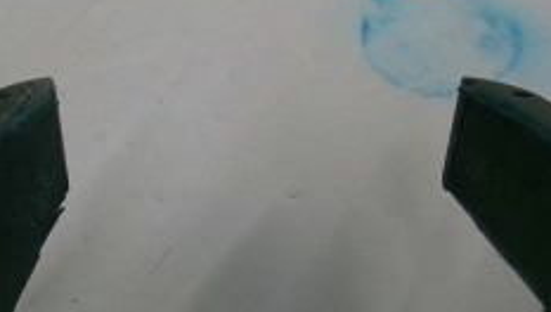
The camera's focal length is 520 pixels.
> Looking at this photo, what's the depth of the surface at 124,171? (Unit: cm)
14.5
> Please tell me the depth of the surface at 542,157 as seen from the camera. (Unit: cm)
8.2
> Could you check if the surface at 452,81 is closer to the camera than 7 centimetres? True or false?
false
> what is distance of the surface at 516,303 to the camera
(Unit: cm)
11.9
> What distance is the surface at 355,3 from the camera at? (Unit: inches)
6.6
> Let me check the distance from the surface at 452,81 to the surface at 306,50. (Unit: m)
0.044
